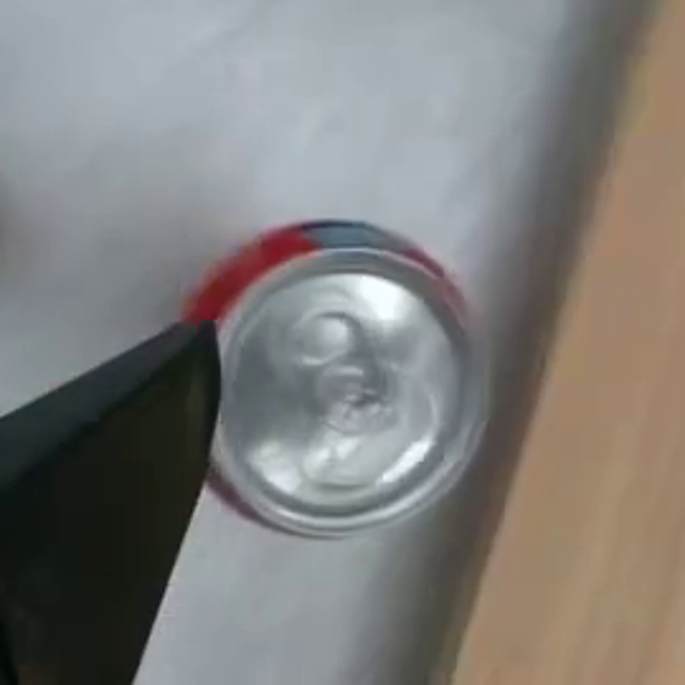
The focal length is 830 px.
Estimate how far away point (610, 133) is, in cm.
27.5
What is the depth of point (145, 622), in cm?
8.9
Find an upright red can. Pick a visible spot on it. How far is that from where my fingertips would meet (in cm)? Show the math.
Where the fingertips would meet: at (502, 371), depth ≈ 10.9 cm
Upright red can: at (343, 381), depth ≈ 15.8 cm
Ahead = object depth − fingertip depth = 15.8 − 10.9 = 4.9 cm
Right of the fingertips ≈ -2.5 cm
Down from the fingertips ≈ 1.0 cm
Distance = √(ahead² + right² + down²) = √(4.9² + (-2.5)² + 1.0²) = 5.6 cm
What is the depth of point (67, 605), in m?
0.07
